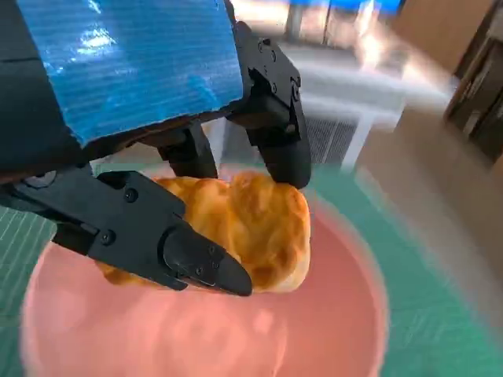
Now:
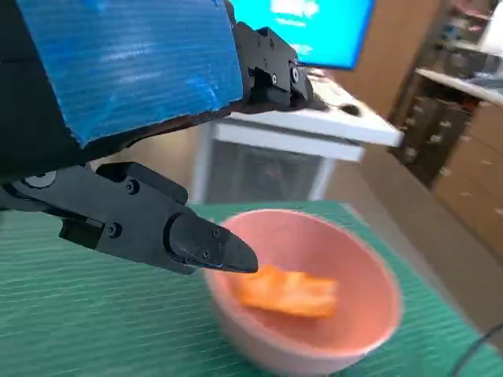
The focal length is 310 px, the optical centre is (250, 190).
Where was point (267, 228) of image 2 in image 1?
hidden
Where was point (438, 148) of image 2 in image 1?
out of view
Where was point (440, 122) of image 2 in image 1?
out of view
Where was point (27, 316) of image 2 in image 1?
out of view
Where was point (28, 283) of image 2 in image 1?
out of view
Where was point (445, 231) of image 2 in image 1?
out of view
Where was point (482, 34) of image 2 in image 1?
out of view
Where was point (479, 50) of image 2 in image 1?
out of view
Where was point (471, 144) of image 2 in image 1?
out of view
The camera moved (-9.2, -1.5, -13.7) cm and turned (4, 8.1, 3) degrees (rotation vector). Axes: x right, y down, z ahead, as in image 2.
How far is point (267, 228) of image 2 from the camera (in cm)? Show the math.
Match in image 1: hidden, so can't triangulate
Estimated depth ≈ 38.7 cm
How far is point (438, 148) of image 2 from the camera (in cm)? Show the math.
Match in image 1: out of view, so can't triangulate
Estimated depth ≈ 250.1 cm
